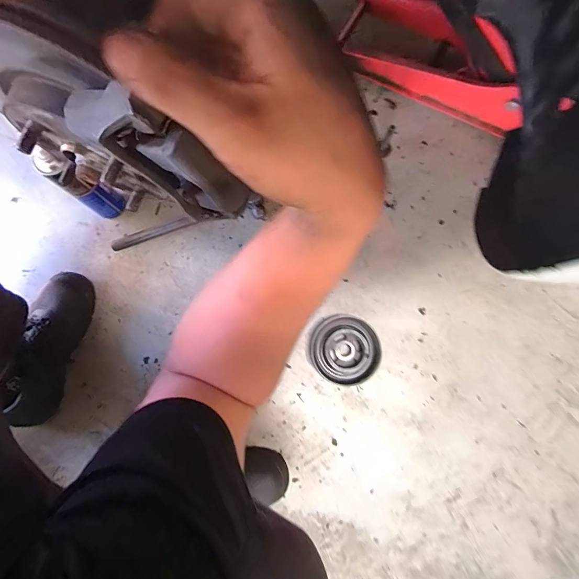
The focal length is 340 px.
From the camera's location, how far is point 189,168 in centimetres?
25.7

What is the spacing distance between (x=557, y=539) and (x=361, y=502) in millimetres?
361

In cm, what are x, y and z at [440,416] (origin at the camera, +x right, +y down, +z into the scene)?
(29.4, 24.7, 65.5)

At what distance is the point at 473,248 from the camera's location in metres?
0.734

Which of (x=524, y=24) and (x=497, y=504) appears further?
(x=497, y=504)

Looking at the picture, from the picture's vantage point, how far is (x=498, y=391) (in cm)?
67.2

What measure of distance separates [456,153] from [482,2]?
0.509m

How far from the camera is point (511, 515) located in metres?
0.634

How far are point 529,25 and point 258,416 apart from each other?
0.673m

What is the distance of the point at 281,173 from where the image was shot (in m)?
0.150

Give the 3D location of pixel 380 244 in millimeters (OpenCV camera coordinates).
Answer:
(200, -99, 741)

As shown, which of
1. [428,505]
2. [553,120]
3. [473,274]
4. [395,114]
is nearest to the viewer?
[553,120]

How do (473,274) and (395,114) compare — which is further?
(395,114)

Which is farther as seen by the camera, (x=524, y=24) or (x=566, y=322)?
(x=566, y=322)

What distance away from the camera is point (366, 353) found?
65.3 centimetres

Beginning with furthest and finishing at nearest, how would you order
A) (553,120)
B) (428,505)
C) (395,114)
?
1. (395,114)
2. (428,505)
3. (553,120)

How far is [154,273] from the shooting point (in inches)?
29.13

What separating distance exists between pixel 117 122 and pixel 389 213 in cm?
63.7

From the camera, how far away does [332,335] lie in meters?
0.658

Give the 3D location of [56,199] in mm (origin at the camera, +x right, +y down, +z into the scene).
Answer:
(-540, -210, 781)

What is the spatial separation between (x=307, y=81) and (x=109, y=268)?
73.4 centimetres

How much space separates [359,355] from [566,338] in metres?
0.422

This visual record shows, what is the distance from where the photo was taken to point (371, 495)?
65.4 cm
